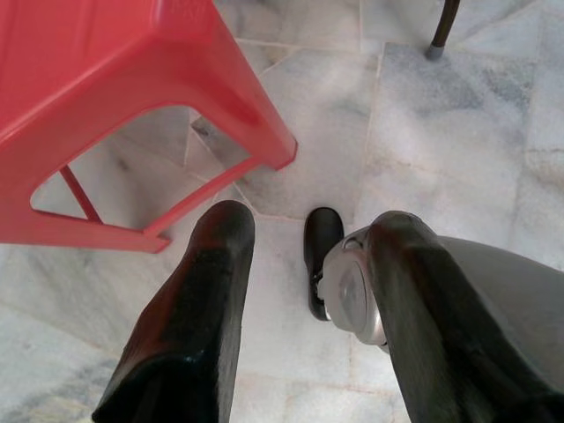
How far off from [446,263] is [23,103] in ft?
0.82

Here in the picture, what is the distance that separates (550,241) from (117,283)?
0.79 metres

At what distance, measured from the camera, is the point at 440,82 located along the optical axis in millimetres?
641

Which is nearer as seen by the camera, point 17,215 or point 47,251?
point 17,215

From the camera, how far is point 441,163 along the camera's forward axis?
0.64 meters

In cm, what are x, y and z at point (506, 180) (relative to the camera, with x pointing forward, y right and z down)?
(63.4, 40.3, -6.1)

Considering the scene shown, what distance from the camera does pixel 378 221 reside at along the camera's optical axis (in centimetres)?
10.0

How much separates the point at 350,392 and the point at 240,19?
712 mm

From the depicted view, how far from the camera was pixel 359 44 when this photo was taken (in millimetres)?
643

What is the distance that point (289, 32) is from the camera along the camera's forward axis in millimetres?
657

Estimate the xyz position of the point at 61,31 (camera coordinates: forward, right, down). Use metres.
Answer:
(0.213, -0.133, -0.110)

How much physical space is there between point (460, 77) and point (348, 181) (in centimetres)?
27.9

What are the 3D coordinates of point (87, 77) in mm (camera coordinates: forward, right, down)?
(217, -119, -84)

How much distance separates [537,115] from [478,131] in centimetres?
10.8

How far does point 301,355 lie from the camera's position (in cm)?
64.2

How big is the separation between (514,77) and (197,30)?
635 mm

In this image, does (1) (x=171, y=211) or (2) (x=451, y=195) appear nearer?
(1) (x=171, y=211)

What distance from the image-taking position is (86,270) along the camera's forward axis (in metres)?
0.67

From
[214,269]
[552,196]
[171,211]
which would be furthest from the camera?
[552,196]

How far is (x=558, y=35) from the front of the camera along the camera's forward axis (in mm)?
633

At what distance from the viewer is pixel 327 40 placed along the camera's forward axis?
648mm

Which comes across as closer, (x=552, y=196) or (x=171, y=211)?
(x=171, y=211)

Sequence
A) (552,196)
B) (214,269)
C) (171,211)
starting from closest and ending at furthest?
(214,269), (171,211), (552,196)
